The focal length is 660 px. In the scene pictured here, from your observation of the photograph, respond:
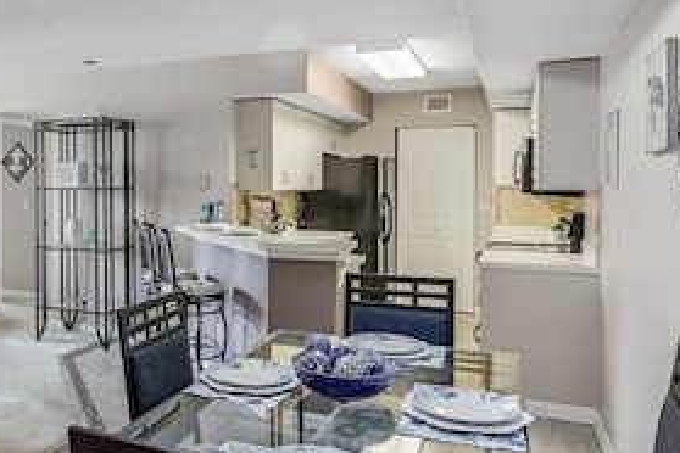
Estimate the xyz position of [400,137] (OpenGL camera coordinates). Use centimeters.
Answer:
(64, 106, -807)

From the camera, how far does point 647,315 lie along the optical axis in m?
2.85

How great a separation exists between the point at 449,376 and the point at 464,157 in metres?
5.66

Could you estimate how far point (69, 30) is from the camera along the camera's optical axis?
4365mm

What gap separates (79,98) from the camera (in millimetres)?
6069

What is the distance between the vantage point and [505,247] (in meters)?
5.31

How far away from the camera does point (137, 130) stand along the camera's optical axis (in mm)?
5975

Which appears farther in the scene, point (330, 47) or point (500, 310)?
point (330, 47)

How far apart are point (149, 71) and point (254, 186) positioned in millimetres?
1465

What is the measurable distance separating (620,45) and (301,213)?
4272 mm

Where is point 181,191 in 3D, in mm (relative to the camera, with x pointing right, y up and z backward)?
(-1480, 330, -5893)

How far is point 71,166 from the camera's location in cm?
587

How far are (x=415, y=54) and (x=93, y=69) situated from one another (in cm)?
297

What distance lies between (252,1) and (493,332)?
2471 millimetres

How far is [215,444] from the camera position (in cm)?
177

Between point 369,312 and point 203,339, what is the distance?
2847 mm

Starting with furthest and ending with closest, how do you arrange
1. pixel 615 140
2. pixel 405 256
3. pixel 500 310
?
pixel 405 256 → pixel 500 310 → pixel 615 140

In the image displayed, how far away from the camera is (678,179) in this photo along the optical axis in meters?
2.33

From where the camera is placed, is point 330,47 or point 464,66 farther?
point 464,66

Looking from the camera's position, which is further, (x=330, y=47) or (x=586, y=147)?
(x=330, y=47)

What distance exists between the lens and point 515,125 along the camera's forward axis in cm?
697

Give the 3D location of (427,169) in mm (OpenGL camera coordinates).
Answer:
(930, 679, -8005)

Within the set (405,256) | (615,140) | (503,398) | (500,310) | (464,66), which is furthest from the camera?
(405,256)
